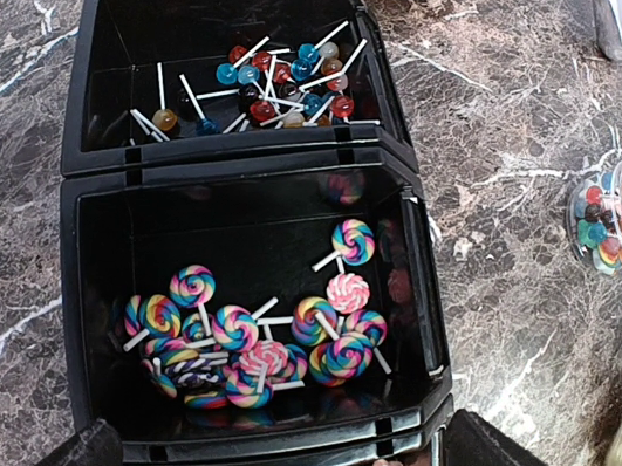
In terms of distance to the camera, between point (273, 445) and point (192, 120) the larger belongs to point (192, 120).
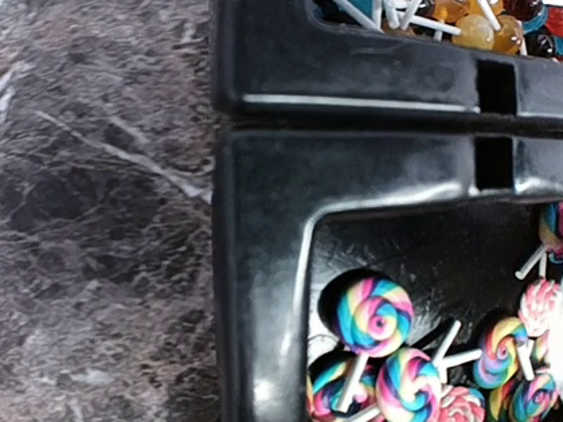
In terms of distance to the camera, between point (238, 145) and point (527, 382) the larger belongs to point (527, 382).
